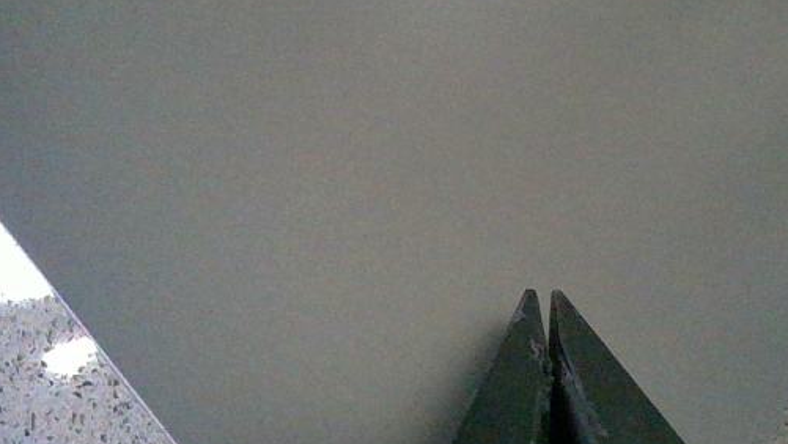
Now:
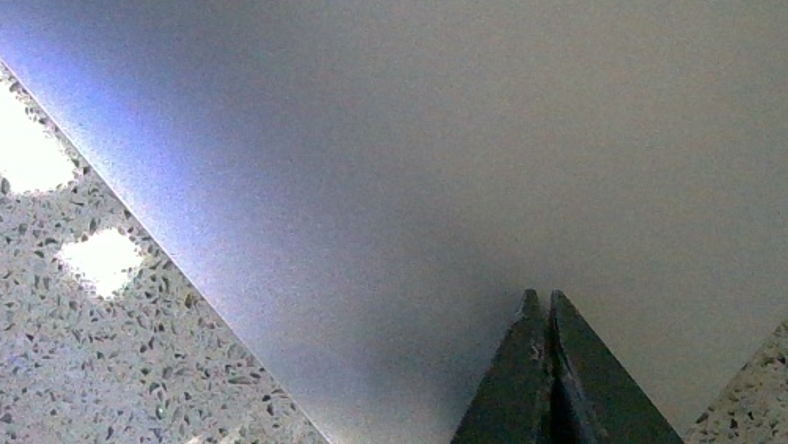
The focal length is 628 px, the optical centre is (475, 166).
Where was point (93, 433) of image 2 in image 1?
out of view
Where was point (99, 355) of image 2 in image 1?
out of view
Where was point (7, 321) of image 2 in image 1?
out of view
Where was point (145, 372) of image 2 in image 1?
out of view
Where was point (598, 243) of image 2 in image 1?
hidden
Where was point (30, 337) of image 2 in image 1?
out of view
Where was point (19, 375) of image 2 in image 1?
out of view
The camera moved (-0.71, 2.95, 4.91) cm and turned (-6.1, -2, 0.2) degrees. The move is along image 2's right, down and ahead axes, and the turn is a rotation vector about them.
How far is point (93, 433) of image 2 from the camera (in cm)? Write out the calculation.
In image 1: out of view, so can't triangulate
Depth by eye ~ 15.8 cm
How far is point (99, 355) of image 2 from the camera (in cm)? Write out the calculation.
In image 1: out of view, so can't triangulate
Depth by eye ~ 16.0 cm
